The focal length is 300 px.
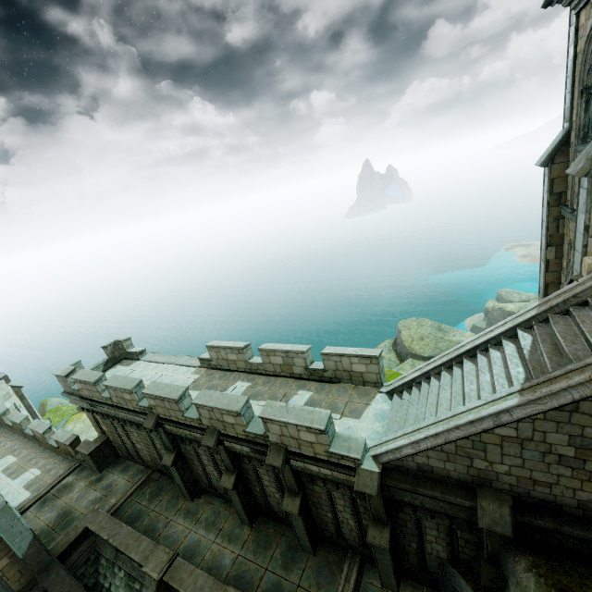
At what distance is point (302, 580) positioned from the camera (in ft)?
32.8

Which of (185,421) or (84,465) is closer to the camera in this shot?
(185,421)

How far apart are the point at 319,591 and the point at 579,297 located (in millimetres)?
11561

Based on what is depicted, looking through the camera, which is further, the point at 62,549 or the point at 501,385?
the point at 62,549

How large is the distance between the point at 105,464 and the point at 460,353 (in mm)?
19415

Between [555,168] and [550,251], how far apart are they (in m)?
3.00

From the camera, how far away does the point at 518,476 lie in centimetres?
627

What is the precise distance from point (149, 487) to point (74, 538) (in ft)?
10.5

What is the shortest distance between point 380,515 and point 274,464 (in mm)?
3323

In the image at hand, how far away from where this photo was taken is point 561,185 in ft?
34.5

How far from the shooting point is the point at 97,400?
48.8ft

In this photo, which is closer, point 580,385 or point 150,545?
point 580,385

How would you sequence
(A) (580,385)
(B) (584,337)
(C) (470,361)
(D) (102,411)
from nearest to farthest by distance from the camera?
(A) (580,385)
(B) (584,337)
(C) (470,361)
(D) (102,411)

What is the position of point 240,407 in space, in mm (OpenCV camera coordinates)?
(-1834, 3654, 9703)

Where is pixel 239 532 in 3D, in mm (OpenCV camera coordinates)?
(-2299, 9550, 11961)

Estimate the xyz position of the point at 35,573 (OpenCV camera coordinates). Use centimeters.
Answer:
(-1003, 1068, 1141)

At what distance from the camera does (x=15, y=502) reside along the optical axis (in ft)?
54.0

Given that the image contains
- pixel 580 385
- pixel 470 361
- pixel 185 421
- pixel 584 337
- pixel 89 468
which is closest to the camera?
pixel 580 385

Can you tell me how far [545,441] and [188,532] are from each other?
13.6 metres

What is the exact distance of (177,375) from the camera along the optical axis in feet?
50.8

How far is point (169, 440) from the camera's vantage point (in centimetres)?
1285

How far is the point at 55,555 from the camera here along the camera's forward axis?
1218 centimetres

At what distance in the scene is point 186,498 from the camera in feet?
45.6
